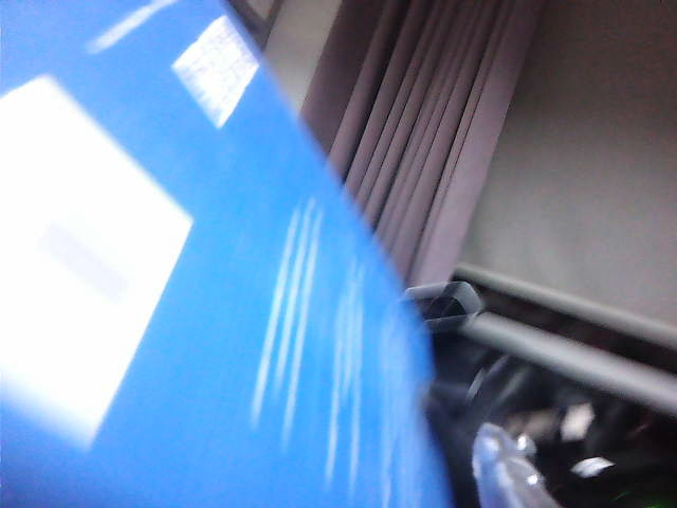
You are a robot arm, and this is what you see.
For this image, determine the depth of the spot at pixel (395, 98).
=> Measured from the camera, the spot at pixel (395, 98) is 170 centimeters away.
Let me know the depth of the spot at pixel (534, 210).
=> From the viewpoint of this photo, the spot at pixel (534, 210) is 153 centimeters away.
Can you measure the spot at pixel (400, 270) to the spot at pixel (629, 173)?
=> The vector from the spot at pixel (400, 270) to the spot at pixel (629, 173) has a length of 74 centimeters.
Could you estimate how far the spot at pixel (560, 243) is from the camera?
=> The spot at pixel (560, 243) sits 148 centimeters from the camera.
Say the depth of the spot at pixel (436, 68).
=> The depth at the spot at pixel (436, 68) is 166 centimeters.
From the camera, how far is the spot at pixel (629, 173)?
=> The camera sees the spot at pixel (629, 173) at a depth of 144 centimeters.
